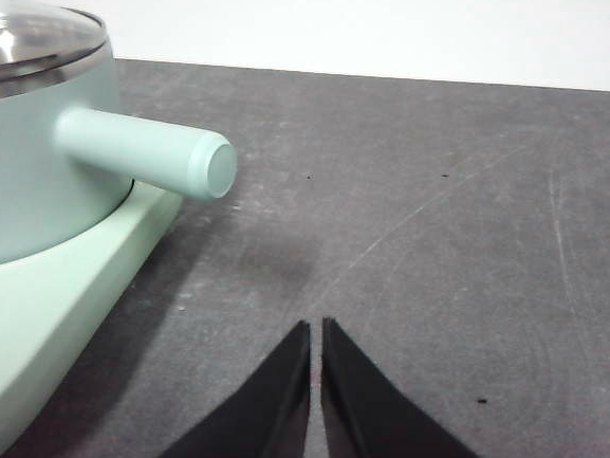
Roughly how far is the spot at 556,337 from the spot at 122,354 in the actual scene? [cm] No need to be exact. Approx. 25cm.
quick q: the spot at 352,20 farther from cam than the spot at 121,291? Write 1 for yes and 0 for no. 1
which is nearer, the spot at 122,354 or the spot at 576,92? The spot at 122,354.
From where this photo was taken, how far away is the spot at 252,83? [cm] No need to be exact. Approx. 65cm.
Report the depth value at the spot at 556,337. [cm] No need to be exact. Approx. 28cm.
